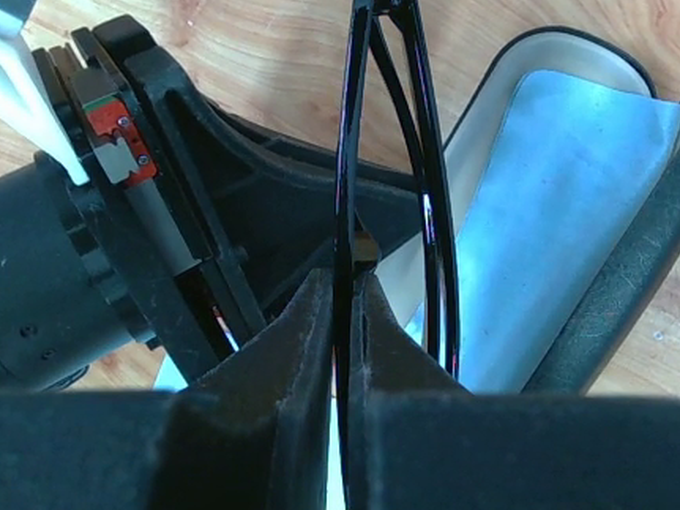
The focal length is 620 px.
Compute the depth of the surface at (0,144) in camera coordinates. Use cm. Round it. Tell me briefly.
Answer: Roughly 32 cm from the viewpoint.
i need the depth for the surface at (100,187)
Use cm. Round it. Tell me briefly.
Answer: Estimated at 13 cm.
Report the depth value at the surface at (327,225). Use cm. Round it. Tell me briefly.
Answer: The surface at (327,225) sits about 19 cm away.
